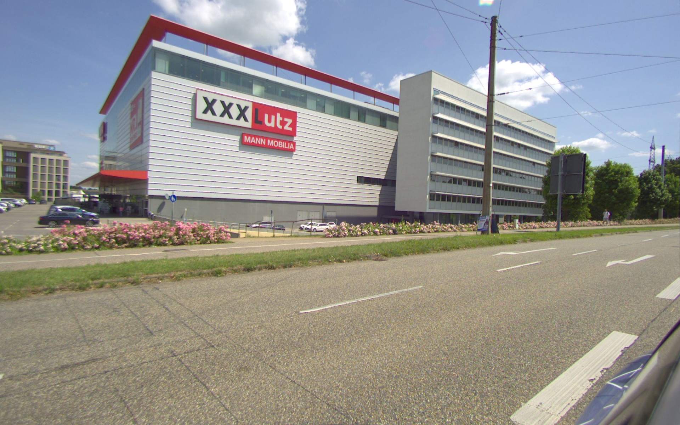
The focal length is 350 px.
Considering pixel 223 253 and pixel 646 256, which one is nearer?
pixel 223 253

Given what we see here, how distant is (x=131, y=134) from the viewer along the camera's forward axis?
60.2 metres

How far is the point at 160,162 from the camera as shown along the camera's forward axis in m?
51.1

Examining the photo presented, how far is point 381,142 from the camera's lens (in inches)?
3119

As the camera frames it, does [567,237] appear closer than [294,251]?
No

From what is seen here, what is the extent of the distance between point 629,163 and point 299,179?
48437mm

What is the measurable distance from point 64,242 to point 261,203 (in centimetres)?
5148

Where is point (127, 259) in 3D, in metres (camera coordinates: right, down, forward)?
(-5.20, 1.22, 8.79)

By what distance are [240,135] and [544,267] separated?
5518 cm

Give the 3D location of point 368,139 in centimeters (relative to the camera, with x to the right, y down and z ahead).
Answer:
(718, -1446, 7672)

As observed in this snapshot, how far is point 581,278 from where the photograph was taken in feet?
25.5

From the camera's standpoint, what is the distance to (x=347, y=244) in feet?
43.5

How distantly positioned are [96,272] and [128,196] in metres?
66.1

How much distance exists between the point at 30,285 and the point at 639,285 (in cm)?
1135

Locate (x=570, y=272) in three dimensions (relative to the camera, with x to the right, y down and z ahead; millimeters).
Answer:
(5756, 1500, 8621)

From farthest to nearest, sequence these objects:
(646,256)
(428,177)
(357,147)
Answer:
1. (357,147)
2. (428,177)
3. (646,256)

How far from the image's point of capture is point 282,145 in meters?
63.0

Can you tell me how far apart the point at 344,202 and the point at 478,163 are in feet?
95.6

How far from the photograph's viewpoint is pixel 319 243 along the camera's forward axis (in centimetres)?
1349

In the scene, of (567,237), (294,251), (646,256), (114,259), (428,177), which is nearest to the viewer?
(114,259)

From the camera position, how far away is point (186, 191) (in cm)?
5343

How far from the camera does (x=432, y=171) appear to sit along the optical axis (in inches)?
2485

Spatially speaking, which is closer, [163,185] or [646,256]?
[646,256]
